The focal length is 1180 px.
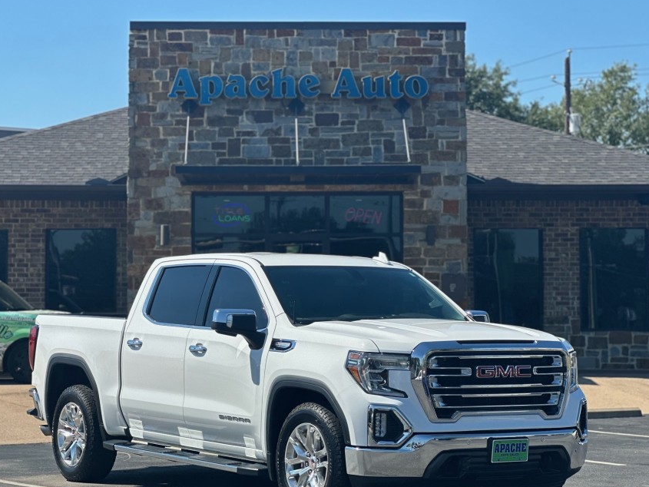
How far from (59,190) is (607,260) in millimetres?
10793

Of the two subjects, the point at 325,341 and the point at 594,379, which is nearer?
the point at 325,341

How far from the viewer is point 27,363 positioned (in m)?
18.2

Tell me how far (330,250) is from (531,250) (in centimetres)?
473

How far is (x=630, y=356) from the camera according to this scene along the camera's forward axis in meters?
23.3

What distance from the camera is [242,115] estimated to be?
20.7 meters

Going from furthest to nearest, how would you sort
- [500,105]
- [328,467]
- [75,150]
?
[500,105] → [75,150] → [328,467]

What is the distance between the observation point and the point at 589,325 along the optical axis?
76.6 feet

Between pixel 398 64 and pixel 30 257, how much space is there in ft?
26.9

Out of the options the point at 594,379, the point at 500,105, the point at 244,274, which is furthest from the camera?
the point at 500,105

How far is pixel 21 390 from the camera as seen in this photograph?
56.3 feet

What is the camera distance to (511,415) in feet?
25.4

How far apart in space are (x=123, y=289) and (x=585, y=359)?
9142 millimetres

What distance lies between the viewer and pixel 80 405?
32.9 feet

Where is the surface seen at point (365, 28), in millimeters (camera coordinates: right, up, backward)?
(729, 3787, -20865)

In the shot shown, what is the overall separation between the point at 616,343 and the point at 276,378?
16328mm

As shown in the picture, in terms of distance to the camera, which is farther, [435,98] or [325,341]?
[435,98]

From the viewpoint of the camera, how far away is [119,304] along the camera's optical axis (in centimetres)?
2325

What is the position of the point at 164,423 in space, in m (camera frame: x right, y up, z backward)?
(-1.24, -1.40, -9.17)

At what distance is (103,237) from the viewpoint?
23.4 m

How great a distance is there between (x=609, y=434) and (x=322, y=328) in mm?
7426

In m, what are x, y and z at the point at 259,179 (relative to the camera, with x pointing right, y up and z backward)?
(-1.13, 1.12, -20.73)

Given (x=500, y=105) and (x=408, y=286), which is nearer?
(x=408, y=286)
